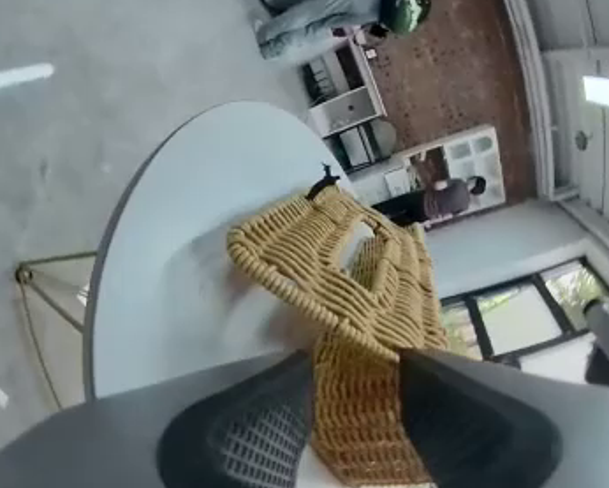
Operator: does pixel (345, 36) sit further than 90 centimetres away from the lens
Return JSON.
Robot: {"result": true}
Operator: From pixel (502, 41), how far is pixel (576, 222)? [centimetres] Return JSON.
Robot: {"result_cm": 234.8}
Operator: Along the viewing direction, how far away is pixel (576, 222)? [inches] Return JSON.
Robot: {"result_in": 83.3}
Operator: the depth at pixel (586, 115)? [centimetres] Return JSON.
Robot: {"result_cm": 156.7}
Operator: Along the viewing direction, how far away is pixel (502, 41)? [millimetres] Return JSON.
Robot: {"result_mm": 1929}
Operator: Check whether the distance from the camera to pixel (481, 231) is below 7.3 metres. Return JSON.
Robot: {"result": true}
